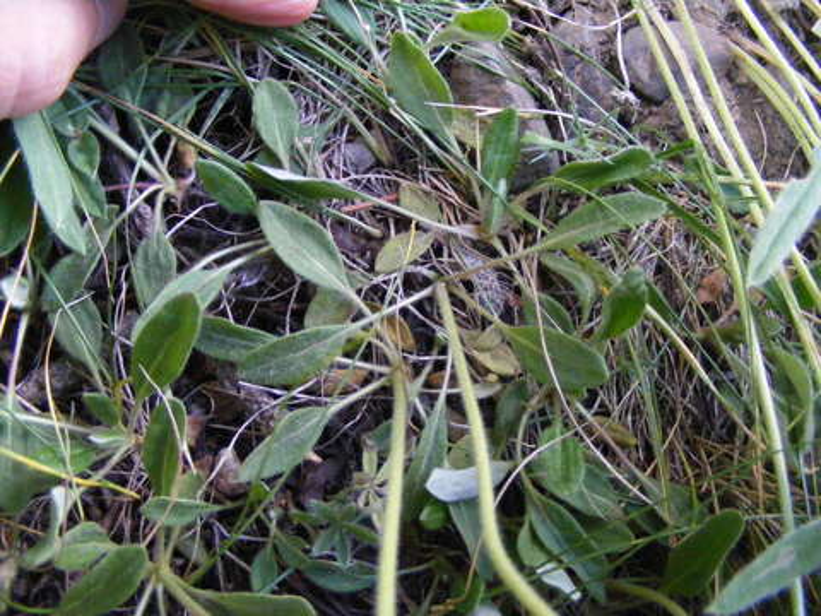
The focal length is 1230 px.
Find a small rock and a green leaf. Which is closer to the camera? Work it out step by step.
Small rock: at (500, 93), depth ≈ 21.4 cm
Green leaf: at (50, 178), depth ≈ 18.7 cm
Depths: 18.7 < 21.4
Closer: green leaf
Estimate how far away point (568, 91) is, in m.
0.223
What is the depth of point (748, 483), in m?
0.203
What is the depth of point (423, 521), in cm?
18.5
